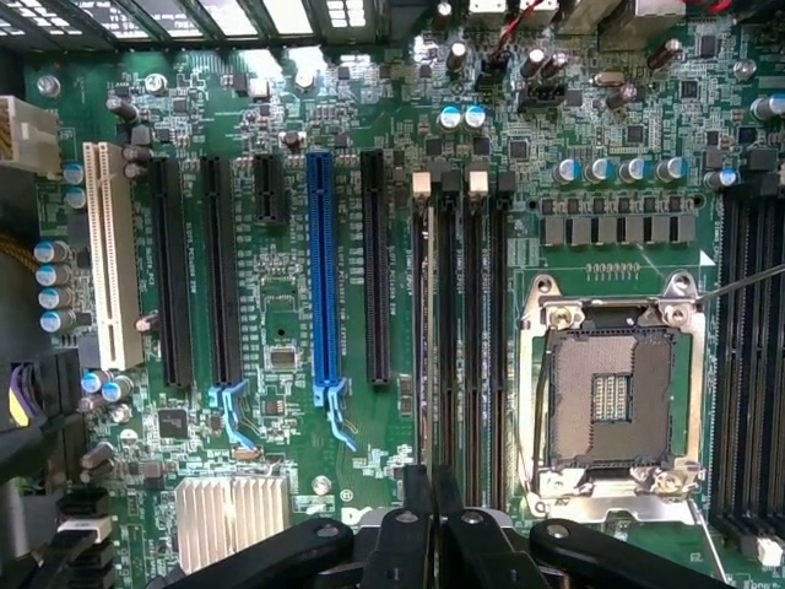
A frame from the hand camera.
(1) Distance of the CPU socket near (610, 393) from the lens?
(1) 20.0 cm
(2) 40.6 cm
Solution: (1) 20.0 cm
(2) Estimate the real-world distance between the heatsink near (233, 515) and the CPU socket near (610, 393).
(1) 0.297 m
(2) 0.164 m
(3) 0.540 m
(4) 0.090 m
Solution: (2) 0.164 m
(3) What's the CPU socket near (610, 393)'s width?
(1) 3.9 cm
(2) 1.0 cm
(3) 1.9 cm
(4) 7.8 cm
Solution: (4) 7.8 cm
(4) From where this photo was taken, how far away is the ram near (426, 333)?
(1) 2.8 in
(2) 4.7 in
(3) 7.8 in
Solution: (3) 7.8 in
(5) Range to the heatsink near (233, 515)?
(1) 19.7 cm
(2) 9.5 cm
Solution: (1) 19.7 cm
